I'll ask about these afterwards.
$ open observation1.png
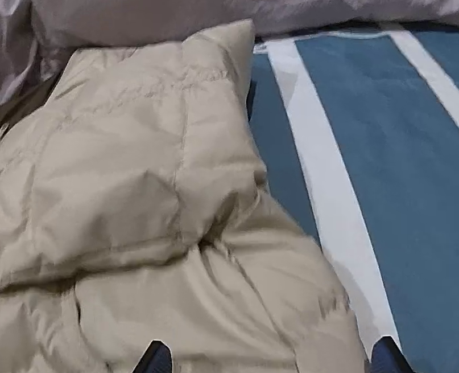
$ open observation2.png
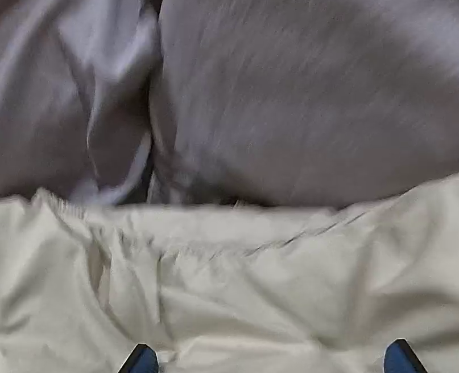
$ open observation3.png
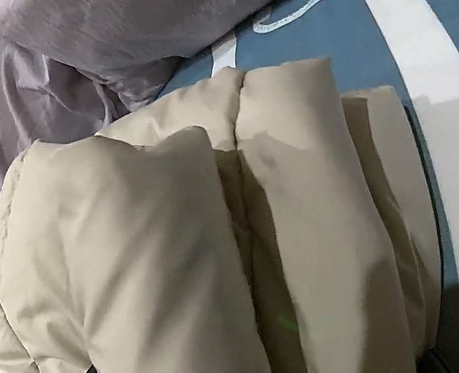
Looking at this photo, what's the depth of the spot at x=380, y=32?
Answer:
14.5 centimetres
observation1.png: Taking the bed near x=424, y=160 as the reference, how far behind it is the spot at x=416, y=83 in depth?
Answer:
5.3 centimetres
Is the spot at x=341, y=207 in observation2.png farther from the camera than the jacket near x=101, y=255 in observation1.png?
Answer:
yes
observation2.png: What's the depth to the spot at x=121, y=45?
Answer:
20.9 centimetres
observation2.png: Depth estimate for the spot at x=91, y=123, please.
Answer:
23.3 centimetres
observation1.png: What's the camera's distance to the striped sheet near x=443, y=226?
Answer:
18.7 centimetres
